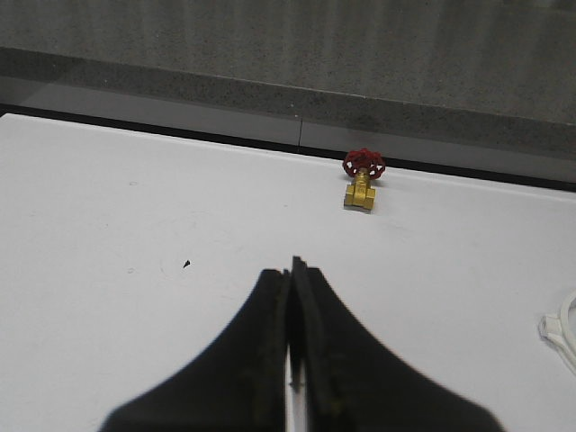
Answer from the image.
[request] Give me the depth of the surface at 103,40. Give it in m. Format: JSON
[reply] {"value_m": 0.619}
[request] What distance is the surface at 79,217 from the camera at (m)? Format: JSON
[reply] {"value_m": 0.476}
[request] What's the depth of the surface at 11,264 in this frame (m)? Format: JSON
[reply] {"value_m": 0.417}
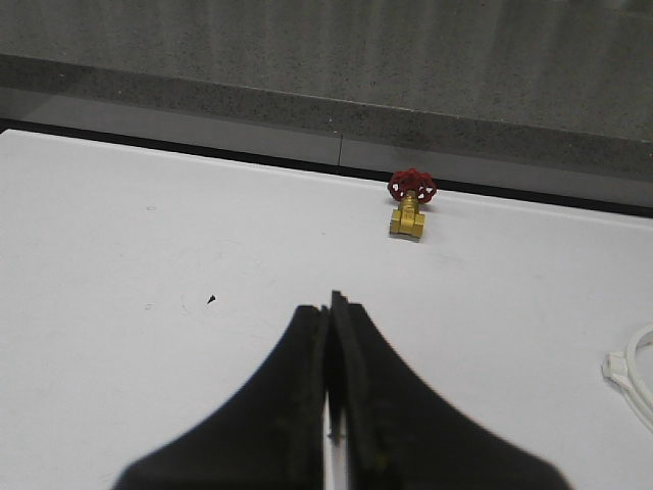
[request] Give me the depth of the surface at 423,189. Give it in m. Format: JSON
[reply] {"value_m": 0.552}
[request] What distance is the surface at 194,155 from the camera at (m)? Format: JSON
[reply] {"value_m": 0.622}
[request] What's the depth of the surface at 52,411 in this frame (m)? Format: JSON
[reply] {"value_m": 0.342}
